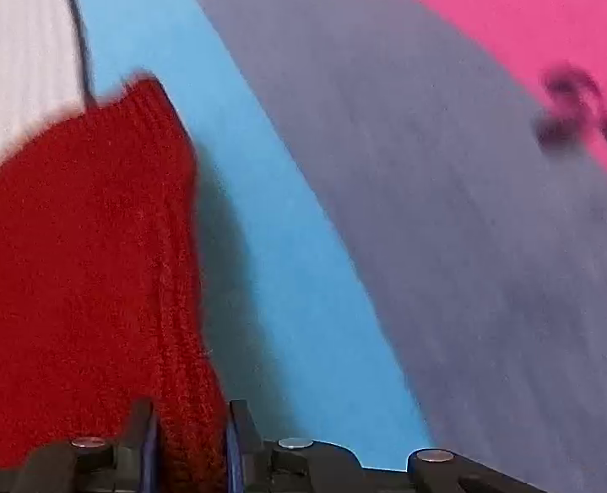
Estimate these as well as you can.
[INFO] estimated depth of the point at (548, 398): 20.8 cm
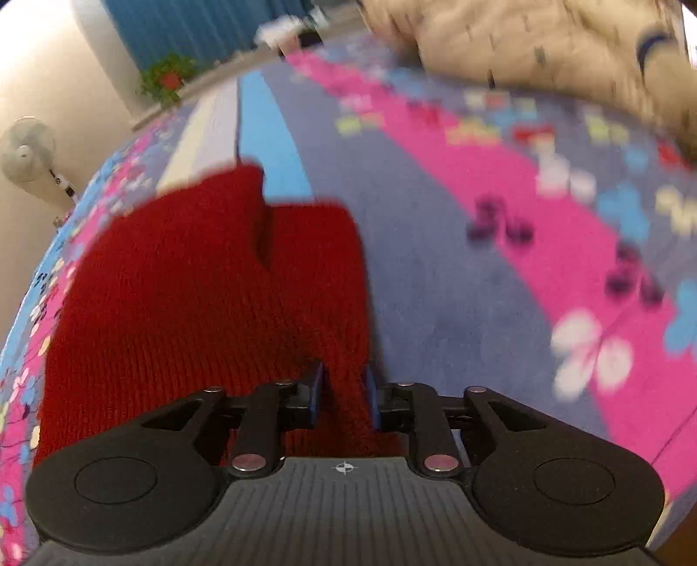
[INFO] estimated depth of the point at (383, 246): 26.8 cm
